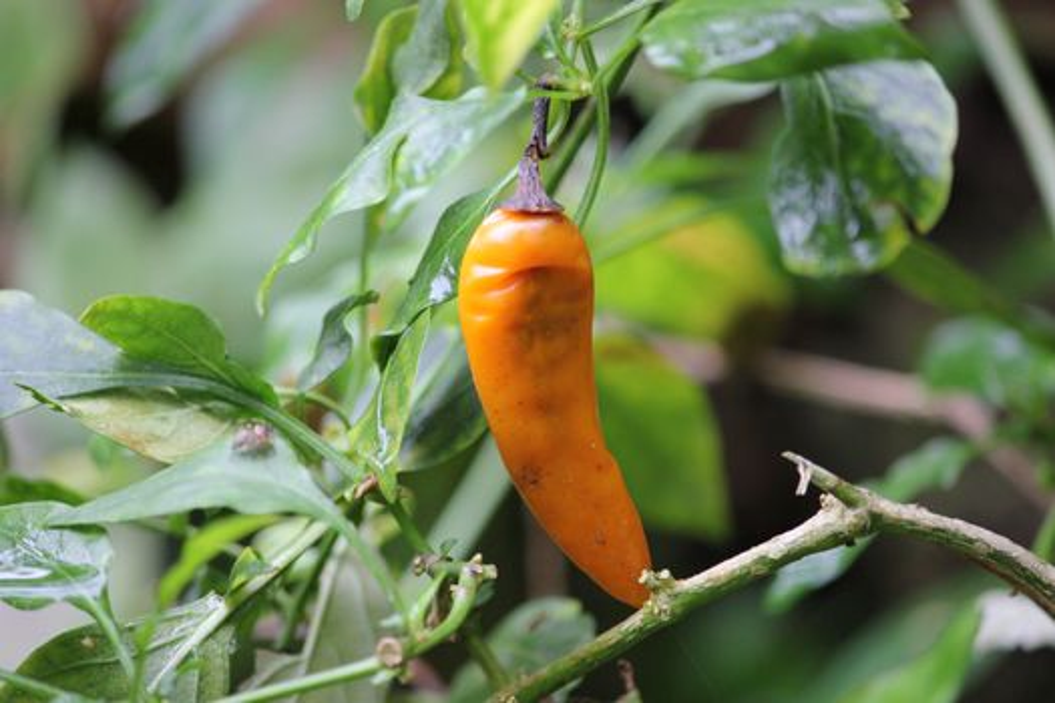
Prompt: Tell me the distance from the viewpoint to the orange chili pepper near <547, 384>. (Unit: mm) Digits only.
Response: 392

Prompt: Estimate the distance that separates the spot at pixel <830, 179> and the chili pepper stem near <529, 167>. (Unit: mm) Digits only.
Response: 81

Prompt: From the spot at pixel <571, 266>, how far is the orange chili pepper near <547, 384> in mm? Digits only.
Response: 22

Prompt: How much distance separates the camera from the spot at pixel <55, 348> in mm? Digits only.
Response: 410

